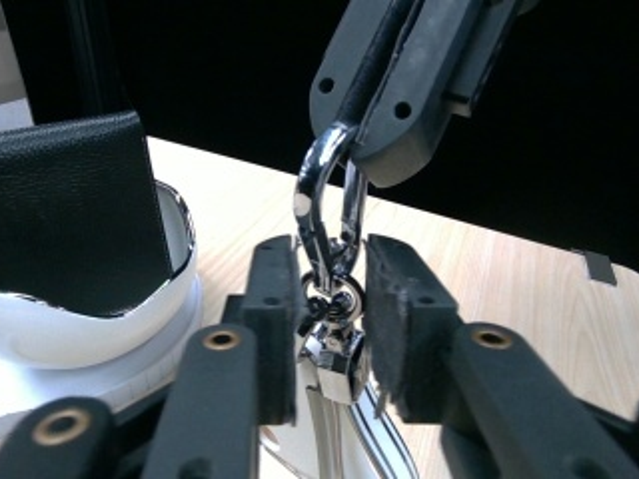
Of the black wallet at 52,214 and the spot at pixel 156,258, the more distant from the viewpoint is the spot at pixel 156,258.
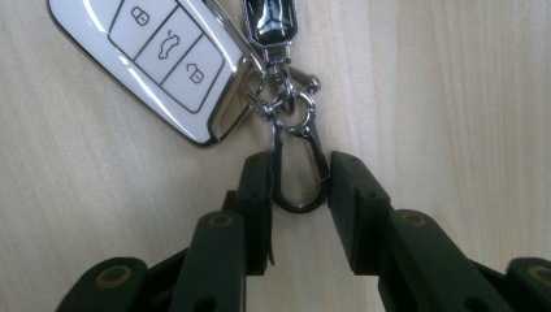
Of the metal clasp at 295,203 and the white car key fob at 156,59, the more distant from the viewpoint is the metal clasp.
